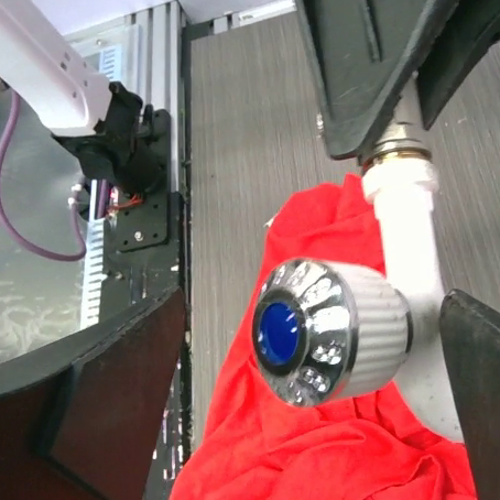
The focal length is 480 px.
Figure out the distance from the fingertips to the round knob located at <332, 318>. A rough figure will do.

0.03 metres

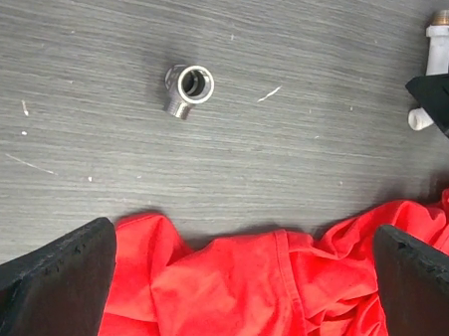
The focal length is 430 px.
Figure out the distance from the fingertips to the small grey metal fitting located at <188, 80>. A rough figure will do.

0.18 metres

